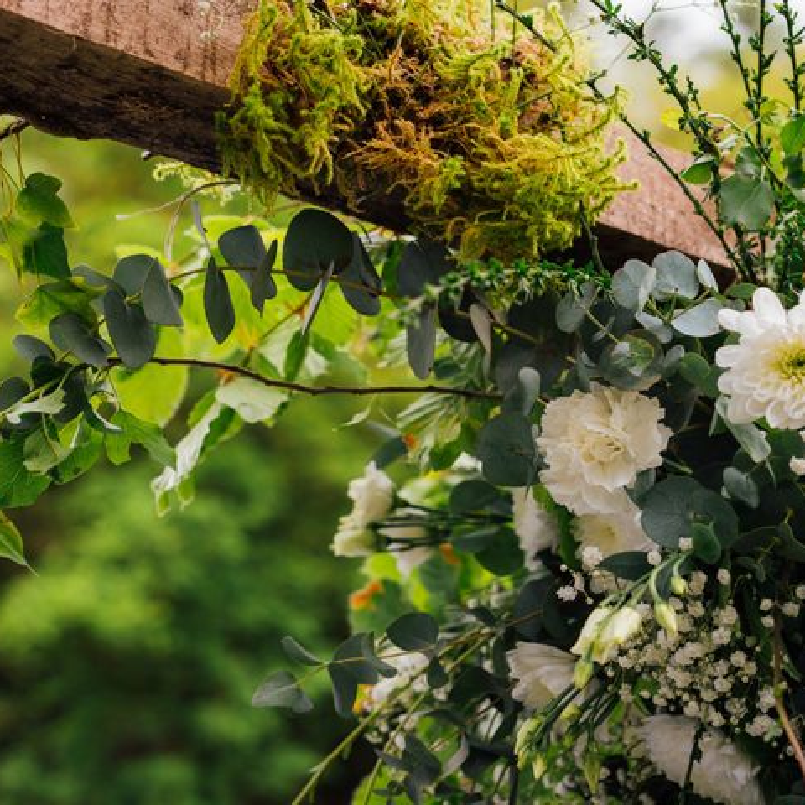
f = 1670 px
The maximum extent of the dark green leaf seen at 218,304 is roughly 1.4in.
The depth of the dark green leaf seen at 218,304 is 26.9in.
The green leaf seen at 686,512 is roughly 1.5in across.
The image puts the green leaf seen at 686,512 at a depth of 26.0in.
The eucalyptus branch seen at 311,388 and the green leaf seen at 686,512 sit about 7.5in from each other.
